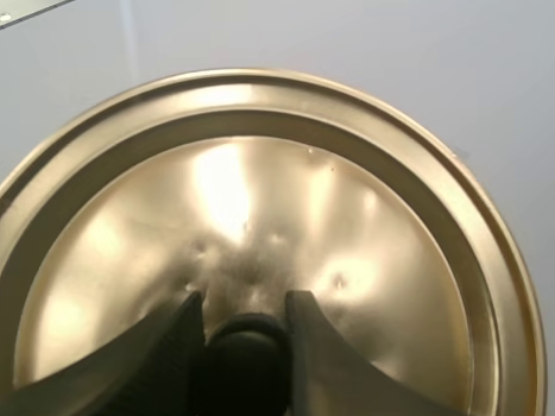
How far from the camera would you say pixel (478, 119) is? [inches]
12 inches
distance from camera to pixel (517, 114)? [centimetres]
31 centimetres
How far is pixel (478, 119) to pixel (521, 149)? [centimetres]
4 centimetres
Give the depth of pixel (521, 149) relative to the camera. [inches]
12 inches
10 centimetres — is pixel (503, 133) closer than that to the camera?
no
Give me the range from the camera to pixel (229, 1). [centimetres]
32 centimetres
